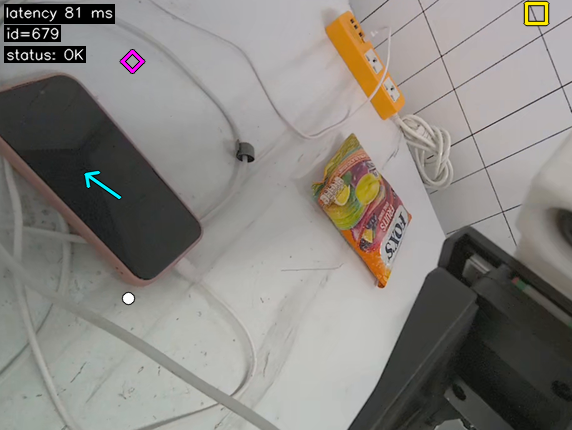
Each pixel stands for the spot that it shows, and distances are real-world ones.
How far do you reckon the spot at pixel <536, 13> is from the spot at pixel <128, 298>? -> Around 24.9 inches.
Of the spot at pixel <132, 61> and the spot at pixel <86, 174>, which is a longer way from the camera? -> The spot at pixel <132, 61>.
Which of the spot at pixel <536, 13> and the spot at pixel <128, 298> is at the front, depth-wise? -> The spot at pixel <128, 298>.
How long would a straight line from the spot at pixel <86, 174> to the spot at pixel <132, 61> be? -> Around 4.9 inches.
